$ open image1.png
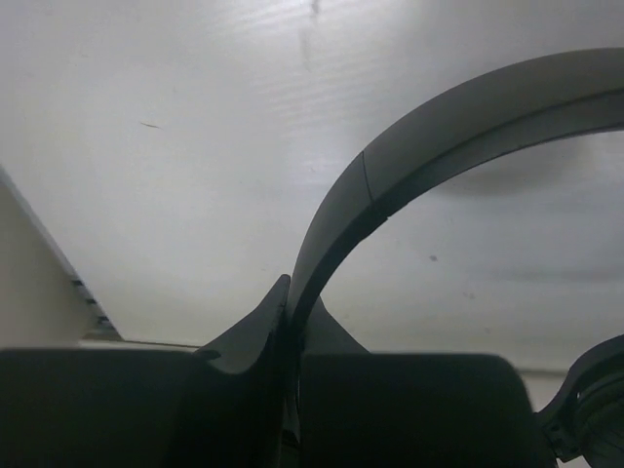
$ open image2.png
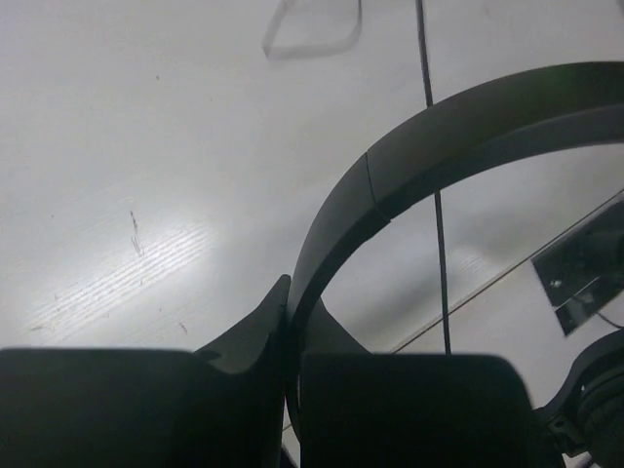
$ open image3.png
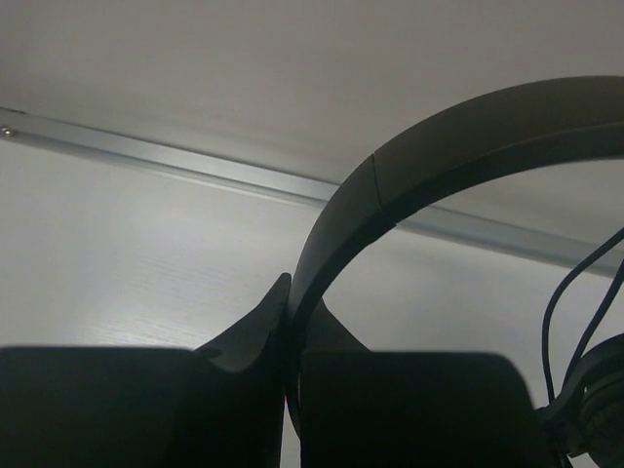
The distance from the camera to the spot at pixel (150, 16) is 10.0 in.
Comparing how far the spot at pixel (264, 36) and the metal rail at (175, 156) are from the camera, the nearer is the spot at pixel (264, 36).
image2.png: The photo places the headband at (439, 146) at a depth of 2.9 in.
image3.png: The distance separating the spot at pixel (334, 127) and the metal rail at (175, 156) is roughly 7.1 in.
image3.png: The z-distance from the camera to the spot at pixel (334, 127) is 13.0 in.
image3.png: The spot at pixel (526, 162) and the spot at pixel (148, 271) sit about 14.6 in from each other.
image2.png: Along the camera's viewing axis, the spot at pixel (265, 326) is 3.7 in out.
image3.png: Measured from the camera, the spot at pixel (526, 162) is 2.4 in away.
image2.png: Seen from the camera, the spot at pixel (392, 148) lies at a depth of 3.3 in.
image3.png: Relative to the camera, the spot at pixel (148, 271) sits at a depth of 14.7 in.
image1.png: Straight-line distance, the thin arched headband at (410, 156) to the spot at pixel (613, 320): 11.3 in.
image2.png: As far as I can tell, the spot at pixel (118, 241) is 16.3 in from the camera.
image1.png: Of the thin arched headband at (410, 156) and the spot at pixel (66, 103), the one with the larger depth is the spot at pixel (66, 103).
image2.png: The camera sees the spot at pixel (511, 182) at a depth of 21.0 in.
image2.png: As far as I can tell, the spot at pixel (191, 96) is 17.1 in from the camera.
